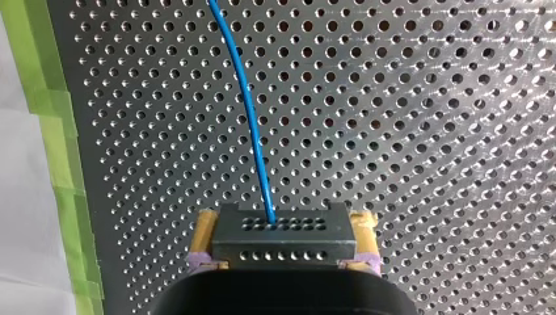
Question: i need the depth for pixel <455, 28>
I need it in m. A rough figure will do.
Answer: 0.30 meters.

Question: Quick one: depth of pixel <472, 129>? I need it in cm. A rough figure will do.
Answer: 33 centimeters.

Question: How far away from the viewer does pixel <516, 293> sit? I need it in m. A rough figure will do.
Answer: 0.38 meters.

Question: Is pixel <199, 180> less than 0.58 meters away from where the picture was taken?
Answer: Yes.

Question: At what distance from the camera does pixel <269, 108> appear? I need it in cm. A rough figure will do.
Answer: 35 centimeters.

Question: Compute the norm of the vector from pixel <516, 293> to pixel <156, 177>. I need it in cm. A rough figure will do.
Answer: 37 centimeters.

